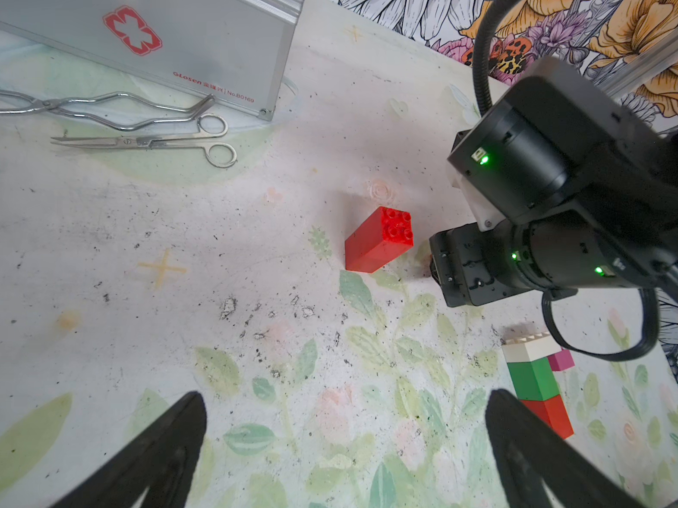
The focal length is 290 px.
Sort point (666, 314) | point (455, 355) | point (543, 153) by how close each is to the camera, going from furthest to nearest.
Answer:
point (666, 314), point (455, 355), point (543, 153)

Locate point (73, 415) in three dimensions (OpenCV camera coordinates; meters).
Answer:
(-0.169, 0.096, 0.195)

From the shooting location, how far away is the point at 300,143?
33.8 cm

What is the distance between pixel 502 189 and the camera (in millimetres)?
161

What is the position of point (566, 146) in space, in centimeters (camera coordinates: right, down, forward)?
(11.3, -5.0, 13.8)

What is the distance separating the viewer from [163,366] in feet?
0.725

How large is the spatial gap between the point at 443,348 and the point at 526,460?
25.5 centimetres

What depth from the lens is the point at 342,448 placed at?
25.0 cm

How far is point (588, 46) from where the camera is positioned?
57.3 cm

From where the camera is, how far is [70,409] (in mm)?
195

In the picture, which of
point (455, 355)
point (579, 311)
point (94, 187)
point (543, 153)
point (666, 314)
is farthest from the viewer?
point (666, 314)

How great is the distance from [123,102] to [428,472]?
0.426 metres

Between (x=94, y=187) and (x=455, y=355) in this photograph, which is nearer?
(x=94, y=187)

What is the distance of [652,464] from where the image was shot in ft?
1.294

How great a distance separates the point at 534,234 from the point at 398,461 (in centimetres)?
21.5

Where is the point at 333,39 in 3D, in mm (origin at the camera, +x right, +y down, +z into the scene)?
(-7, -302, 428)

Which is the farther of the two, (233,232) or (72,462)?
(233,232)

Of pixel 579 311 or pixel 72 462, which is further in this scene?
pixel 579 311

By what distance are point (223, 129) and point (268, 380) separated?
0.772 ft

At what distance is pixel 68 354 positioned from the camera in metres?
0.203

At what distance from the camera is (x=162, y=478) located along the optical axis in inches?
3.21

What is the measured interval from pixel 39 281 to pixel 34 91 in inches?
6.13

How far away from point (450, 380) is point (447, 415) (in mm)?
33
